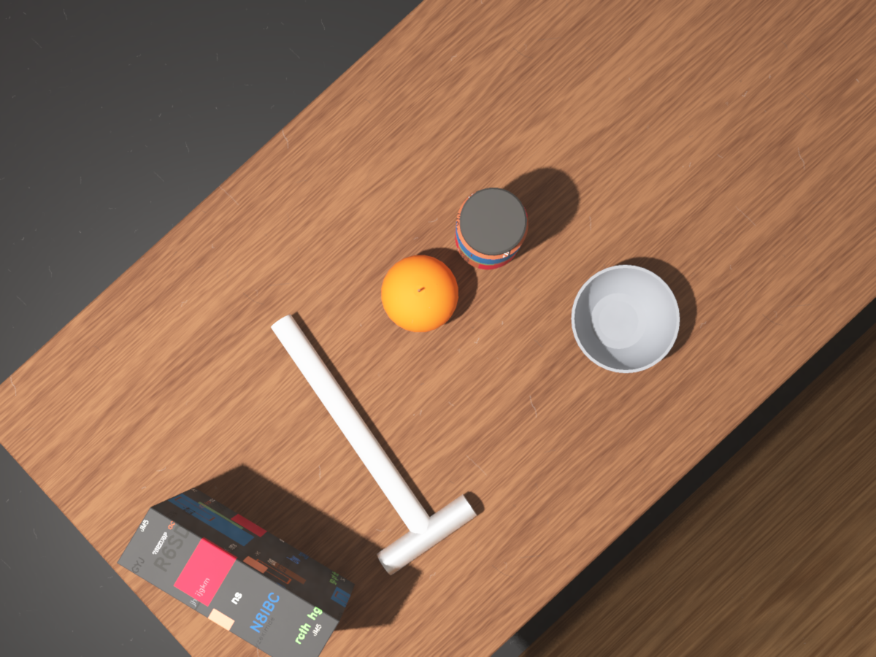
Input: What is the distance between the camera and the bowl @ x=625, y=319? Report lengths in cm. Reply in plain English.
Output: 113.1cm.
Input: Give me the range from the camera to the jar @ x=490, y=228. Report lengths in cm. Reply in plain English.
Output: Around 101.2cm.
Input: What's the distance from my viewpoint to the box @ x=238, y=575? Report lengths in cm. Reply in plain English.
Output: The box @ x=238, y=575 sits about 95.5cm away.
